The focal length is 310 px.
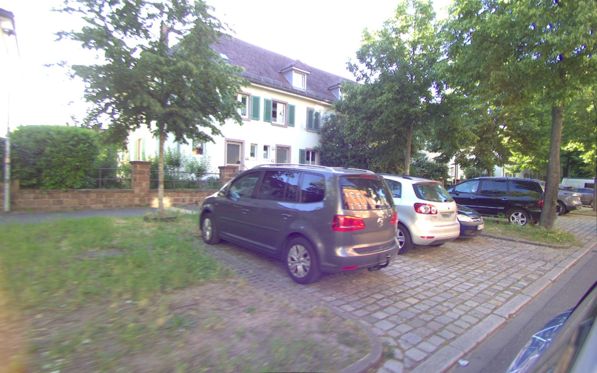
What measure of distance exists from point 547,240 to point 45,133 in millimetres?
14563

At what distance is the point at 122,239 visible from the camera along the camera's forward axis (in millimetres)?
5953

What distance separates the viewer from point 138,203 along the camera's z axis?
34.7ft

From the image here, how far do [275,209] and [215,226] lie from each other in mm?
2856

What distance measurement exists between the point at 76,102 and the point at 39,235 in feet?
8.48

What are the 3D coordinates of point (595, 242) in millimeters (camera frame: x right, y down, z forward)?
(8302, 1592, 8507)

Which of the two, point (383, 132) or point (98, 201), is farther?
point (383, 132)

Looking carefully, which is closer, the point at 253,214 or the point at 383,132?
the point at 253,214

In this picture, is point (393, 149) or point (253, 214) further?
point (393, 149)

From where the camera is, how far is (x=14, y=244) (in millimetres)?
4956

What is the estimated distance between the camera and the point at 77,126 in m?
10.1

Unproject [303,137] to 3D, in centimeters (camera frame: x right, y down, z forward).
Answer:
(64, -293, 2081)

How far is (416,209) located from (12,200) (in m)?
10.5

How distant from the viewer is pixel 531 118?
22080 millimetres

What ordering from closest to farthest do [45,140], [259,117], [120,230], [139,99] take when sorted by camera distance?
[139,99], [120,230], [45,140], [259,117]

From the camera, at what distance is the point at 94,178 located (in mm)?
10067

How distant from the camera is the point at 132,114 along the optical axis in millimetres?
6508

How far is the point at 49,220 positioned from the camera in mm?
6895

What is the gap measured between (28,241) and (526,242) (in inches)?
430

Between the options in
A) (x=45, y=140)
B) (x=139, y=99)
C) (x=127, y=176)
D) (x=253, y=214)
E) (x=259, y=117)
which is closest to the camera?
(x=253, y=214)

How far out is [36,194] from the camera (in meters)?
8.90

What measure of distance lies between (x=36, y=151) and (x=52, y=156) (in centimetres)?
40

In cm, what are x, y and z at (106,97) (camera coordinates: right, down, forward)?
(-371, -161, 608)
